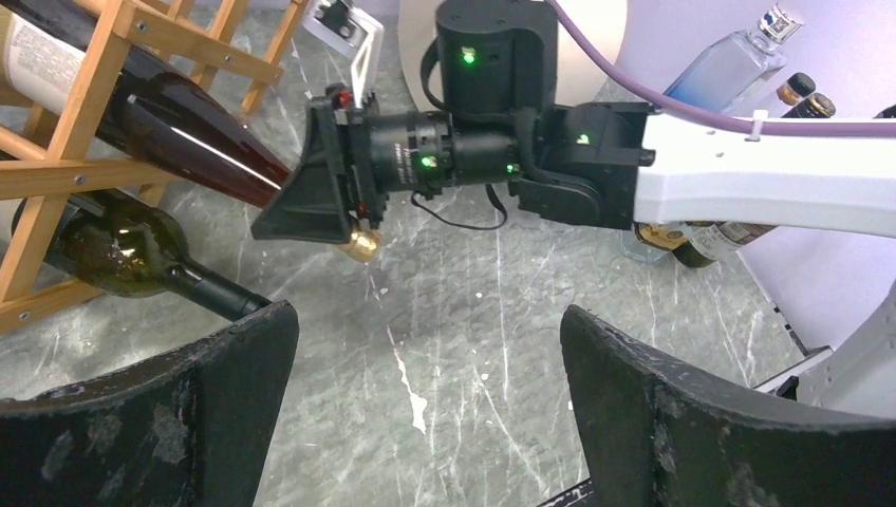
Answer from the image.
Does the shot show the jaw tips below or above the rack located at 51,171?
below
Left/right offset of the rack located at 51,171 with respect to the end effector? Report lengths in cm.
23.2 to the left
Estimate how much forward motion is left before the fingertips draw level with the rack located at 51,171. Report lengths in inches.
5.0
